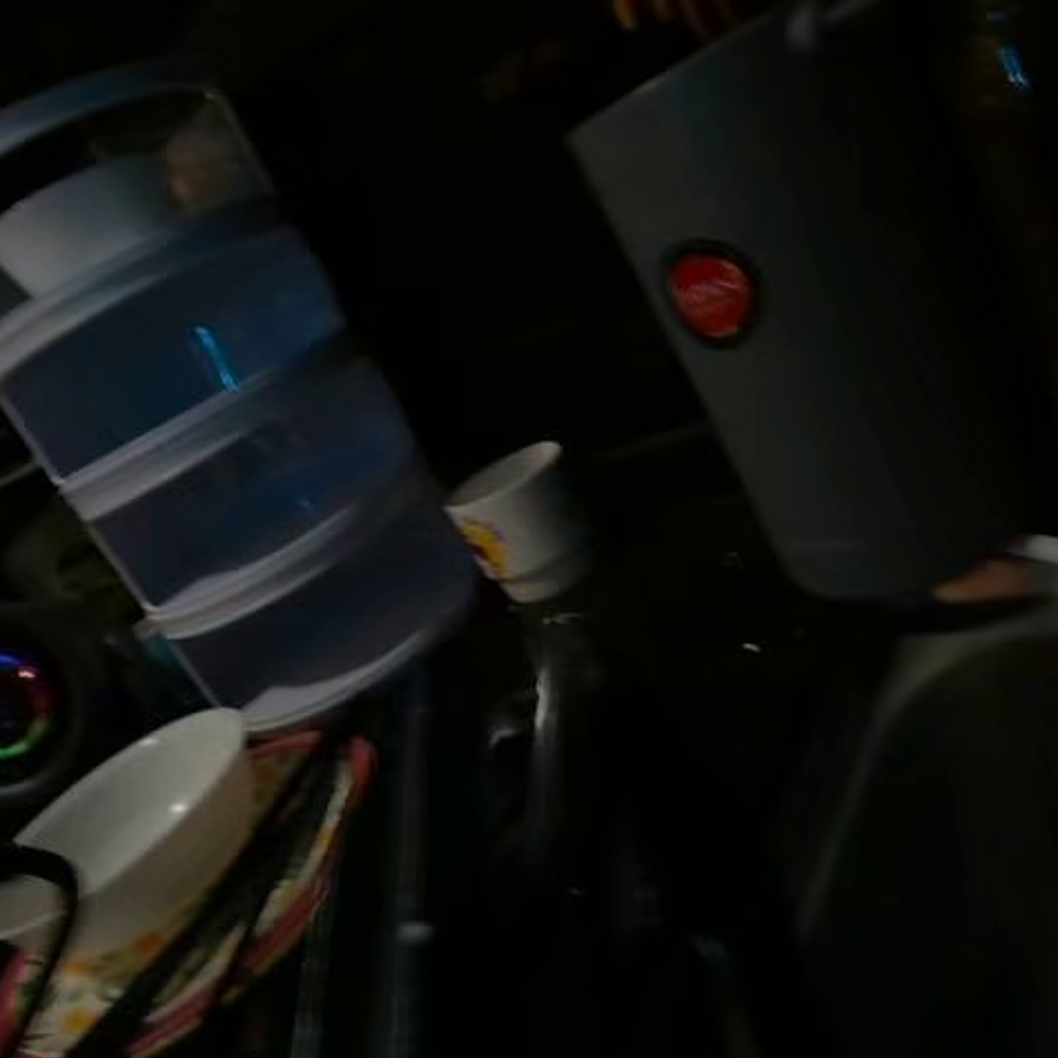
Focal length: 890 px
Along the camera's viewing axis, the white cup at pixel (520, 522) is 57.6 cm out.
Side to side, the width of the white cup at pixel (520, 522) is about 7.2 cm.
